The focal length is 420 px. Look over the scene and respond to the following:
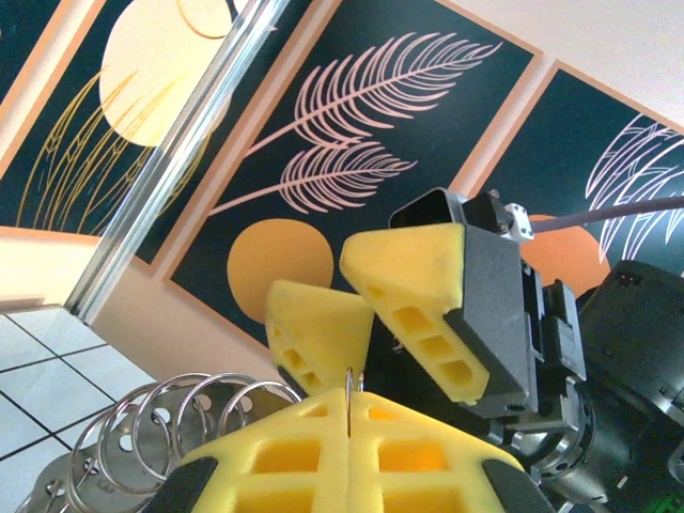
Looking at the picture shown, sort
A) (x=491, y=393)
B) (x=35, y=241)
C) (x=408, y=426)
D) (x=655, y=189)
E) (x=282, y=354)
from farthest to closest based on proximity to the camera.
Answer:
(x=655, y=189) > (x=35, y=241) > (x=282, y=354) > (x=491, y=393) > (x=408, y=426)

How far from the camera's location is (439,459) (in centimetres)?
6.8

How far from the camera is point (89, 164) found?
576mm

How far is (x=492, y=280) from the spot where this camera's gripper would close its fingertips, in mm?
69

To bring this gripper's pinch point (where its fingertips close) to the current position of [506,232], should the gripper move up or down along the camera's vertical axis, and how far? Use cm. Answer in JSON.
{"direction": "up", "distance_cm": 4.8}

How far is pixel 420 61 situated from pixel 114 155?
0.483 metres

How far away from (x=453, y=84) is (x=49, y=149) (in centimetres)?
56.5

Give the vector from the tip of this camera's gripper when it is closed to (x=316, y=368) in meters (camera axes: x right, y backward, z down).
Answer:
(-0.011, -0.079, 0.011)

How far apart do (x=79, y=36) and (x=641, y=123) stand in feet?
2.450

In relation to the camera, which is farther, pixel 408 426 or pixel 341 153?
pixel 341 153

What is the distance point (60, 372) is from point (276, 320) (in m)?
0.482

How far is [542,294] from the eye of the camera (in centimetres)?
17.4

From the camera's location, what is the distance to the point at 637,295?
20.9cm

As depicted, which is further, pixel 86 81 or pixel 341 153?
pixel 341 153

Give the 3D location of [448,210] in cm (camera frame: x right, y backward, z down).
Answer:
(5.6, -21.9, -2.5)

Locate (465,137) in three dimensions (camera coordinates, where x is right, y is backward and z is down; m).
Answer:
(0.193, -0.649, -0.187)

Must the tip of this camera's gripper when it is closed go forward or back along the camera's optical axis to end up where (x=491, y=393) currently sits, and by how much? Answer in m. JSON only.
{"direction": "forward", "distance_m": 0.037}

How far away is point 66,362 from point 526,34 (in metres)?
0.799

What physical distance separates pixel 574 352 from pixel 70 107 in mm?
577

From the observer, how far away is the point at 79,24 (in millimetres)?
452

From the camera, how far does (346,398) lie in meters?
0.086

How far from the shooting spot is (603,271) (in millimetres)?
620

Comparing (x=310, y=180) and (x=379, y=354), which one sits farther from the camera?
(x=310, y=180)

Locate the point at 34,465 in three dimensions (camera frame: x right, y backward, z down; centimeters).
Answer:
(-27.9, -38.3, 18.9)

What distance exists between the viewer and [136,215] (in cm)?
69.0

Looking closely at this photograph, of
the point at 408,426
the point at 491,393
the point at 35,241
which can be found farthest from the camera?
the point at 35,241

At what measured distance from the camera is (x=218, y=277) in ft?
2.301
